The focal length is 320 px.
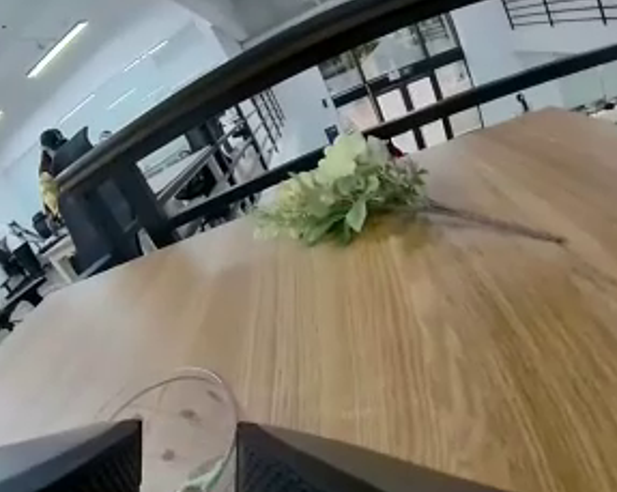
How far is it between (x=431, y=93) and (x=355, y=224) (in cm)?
895.3

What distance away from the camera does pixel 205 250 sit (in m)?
0.551

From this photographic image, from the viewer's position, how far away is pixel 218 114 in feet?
2.095

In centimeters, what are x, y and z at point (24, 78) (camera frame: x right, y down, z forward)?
(-473.2, -324.6, 401.0)

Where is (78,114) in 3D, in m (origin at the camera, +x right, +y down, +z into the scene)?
(-3.783, -2.431, 4.502)

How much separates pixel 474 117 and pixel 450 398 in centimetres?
952.6

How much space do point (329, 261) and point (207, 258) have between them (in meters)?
0.229

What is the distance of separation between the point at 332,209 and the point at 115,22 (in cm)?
575.6

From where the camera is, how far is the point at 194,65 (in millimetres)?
4539

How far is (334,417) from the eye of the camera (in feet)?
0.675

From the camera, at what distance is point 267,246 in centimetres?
46.5

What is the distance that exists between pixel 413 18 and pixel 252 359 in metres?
0.639

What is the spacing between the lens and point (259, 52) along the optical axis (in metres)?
0.577

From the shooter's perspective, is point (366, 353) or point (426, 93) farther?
point (426, 93)

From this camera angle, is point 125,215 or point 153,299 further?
point 125,215

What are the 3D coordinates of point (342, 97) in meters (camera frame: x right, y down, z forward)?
(0.916, -3.391, 7.567)

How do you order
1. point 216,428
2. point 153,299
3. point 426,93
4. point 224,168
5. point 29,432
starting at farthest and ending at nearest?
point 426,93 → point 224,168 → point 153,299 → point 29,432 → point 216,428

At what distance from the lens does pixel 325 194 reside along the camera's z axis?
39.6 centimetres

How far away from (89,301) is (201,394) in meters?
0.465

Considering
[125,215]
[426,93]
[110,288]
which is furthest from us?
[426,93]

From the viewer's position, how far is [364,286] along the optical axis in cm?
31.3

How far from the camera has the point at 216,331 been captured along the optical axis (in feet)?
1.087

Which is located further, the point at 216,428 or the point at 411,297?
the point at 411,297
